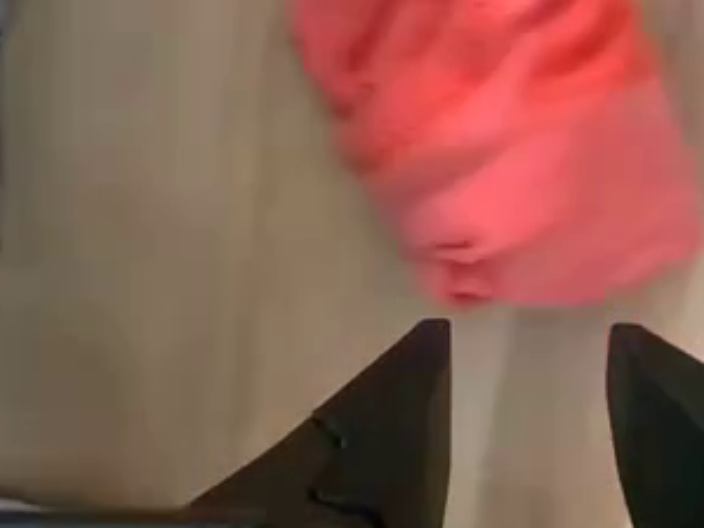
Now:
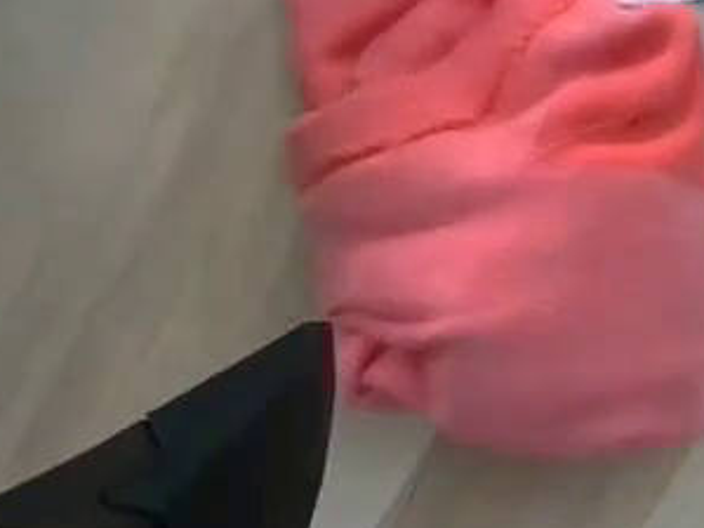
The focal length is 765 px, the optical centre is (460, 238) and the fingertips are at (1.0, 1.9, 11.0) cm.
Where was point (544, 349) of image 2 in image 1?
[571, 233]
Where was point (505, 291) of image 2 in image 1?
[534, 204]
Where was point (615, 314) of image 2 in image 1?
[613, 192]
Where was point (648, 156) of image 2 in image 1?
[601, 70]
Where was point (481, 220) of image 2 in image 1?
[496, 160]
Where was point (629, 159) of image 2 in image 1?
[588, 78]
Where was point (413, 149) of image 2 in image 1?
[429, 127]
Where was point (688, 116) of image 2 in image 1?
[622, 29]
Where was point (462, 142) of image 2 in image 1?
[462, 110]
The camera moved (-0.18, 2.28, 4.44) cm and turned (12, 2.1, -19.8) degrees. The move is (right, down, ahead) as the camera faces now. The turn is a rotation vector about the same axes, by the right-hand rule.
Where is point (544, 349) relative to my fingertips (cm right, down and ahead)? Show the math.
In image 1: (571, 233)
Lens distortion: small
Without the rotation = (571, 233) rotated by (-12, -2.1, 19.8) degrees = (513, 426)
Shift in y = 426 - 349 = 77 px
Pixels from centre = 426 - 238 = 188 px
Depth = (focal length × move down - pixels from centre × move ahead) / shift = (765 × 2.28 - 188 × 4.44) / 77 = (1744.2 - 834.72) / 77 = 909.48 / 77 = 11.8 cm
Right of the camera = (x - centre x) × depth / focal length = (544 - 460) × 11.8 / 765 = 1.3 cm
Down from the camera = (y - centre y) × depth / focal length = (349 - 238) × 11.8 / 765 = 1.7 cm
From the fingertips = (right, down, depth) - fingertips = (1.3, 1.7, 11.8) - (1.0, 1.9, 11.0) = (0.3, -0.2, 0.8) cm
Between the fingers? maybe
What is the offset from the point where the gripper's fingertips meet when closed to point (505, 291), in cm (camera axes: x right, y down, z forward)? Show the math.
In image 1: (534, 204)
Lens distortion: small
Without the rotation = (534, 204) rotated by (-12, -2.1, 19.8) degrees = (487, 385)
Shift in y = 385 - 291 = 94 px
Pixels from centre = 385 - 238 = 147 px
Depth = (focal length × move down - pixels from centre × move ahead) / shift = (765 × 2.28 - 147 × 4.44) / 94 = (1744.2 - 652.68) / 94 = 1091.52 / 94 = 11.6 cm
Right of the camera = (x - centre x) × depth / focal length = (505 - 460) × 11.6 / 765 = 0.7 cm
Down from the camera = (y - centre y) × depth / focal length = (291 - 238) × 11.6 / 765 = 0.8 cm
From the fingertips = (right, down, depth) - fingertips = (0.7, 0.8, 11.6) - (1.0, 1.9, 11.0) = (-0.3, -1.1, 0.6) cm
Between the fingers? maybe
